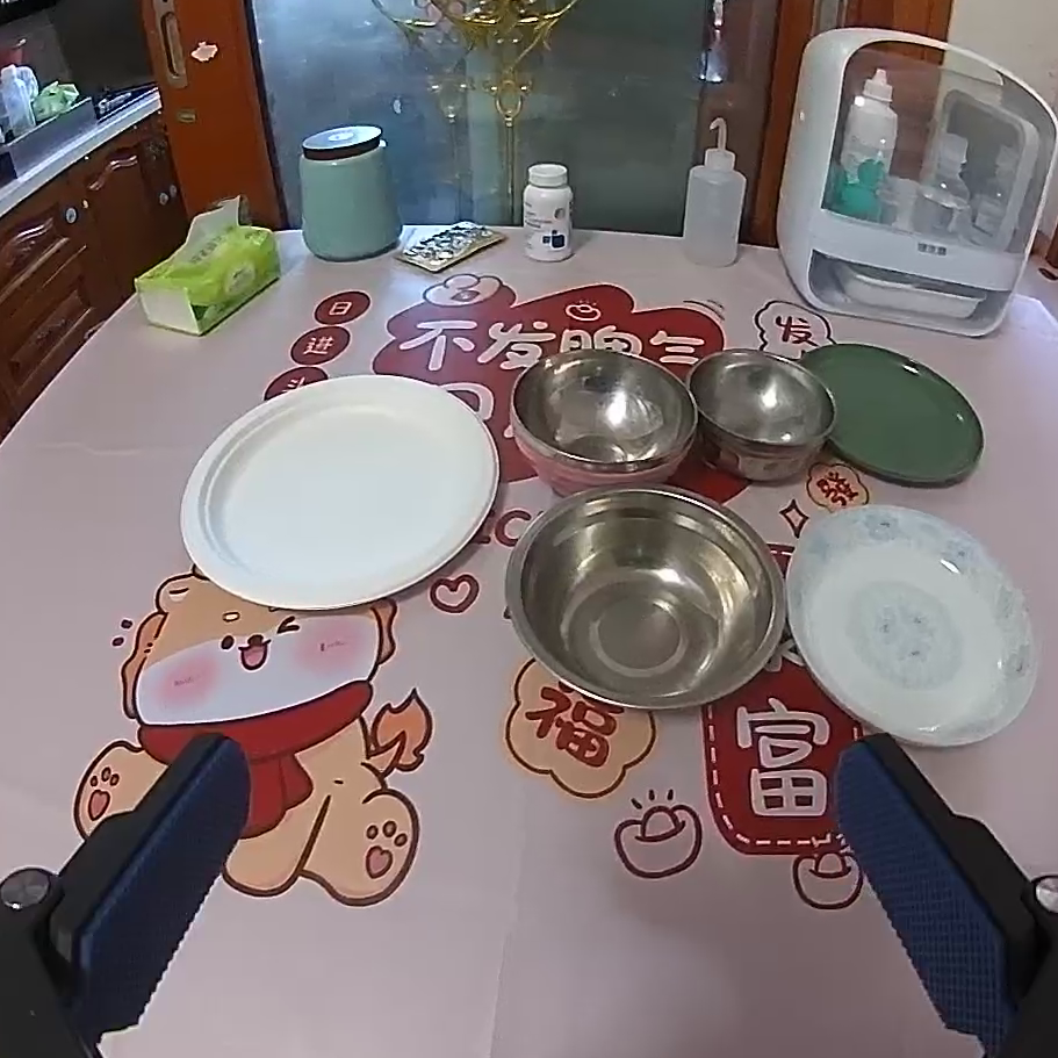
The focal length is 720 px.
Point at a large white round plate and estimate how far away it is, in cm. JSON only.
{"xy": [343, 490], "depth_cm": 50.0}
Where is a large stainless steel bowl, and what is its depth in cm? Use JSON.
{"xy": [650, 612], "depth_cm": 42.9}
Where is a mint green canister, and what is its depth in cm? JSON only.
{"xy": [348, 194], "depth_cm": 68.8}
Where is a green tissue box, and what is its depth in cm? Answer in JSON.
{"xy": [209, 281], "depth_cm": 63.1}
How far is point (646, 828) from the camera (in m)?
0.341
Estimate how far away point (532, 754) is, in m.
0.371
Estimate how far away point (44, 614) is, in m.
0.425
